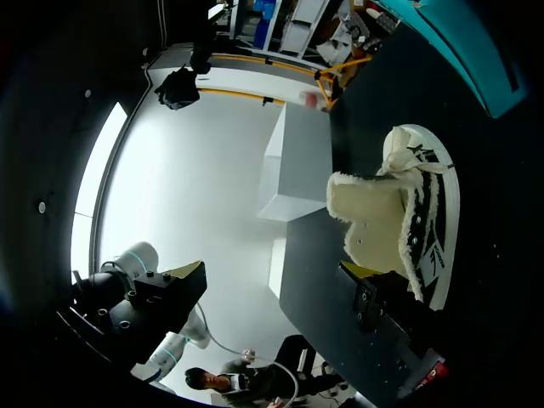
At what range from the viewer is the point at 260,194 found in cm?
78.7

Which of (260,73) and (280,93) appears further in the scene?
(280,93)

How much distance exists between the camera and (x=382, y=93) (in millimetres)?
250

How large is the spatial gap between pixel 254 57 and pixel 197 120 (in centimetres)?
96.2

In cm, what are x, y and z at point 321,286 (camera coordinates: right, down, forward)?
(12.0, 20.8, 39.6)

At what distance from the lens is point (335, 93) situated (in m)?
1.74

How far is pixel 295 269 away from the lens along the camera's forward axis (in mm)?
601

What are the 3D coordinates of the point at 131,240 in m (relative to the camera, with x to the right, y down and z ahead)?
(-1.366, 0.371, 1.303)

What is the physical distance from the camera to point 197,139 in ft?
5.41

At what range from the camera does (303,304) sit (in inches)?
18.42

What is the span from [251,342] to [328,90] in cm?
292.6

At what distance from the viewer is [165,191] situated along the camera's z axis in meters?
1.47

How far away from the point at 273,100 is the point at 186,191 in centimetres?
110.0

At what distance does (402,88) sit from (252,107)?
6.406 ft

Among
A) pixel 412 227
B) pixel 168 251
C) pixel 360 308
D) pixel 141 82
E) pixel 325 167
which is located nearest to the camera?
pixel 360 308

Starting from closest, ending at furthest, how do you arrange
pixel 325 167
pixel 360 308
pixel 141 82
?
pixel 360 308 < pixel 325 167 < pixel 141 82

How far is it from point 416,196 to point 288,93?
2.40m

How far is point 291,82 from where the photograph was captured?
1.84m

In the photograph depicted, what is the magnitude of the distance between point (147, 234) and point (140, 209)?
0.831 ft

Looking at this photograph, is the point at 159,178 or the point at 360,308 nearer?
the point at 360,308

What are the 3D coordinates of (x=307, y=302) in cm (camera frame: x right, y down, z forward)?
(9.8, 28.5, 45.1)

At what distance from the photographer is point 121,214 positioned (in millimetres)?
1329

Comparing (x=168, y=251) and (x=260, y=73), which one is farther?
(x=260, y=73)
